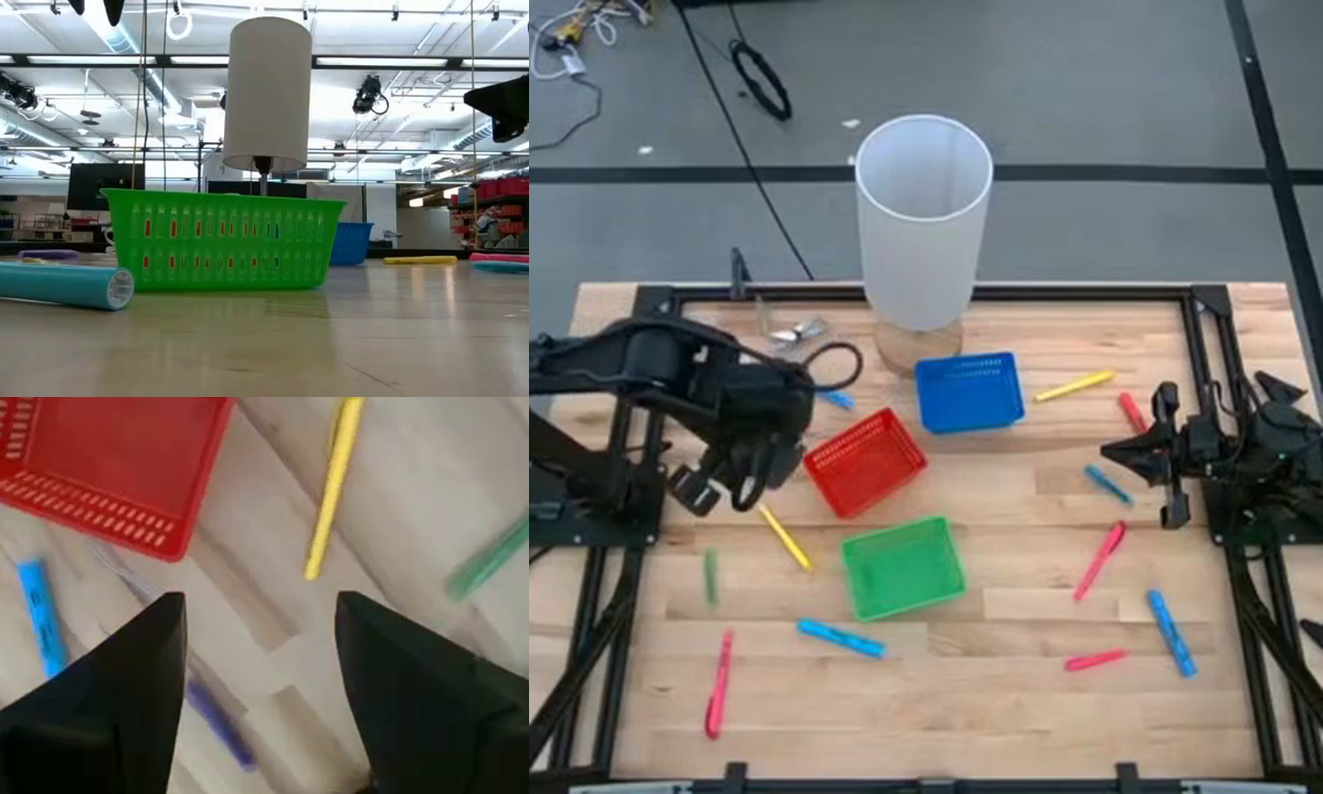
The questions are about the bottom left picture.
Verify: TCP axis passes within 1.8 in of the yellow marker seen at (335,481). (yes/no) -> no
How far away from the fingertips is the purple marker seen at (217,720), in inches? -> 12.4 in
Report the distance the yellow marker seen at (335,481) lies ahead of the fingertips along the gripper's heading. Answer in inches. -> 9.5 in
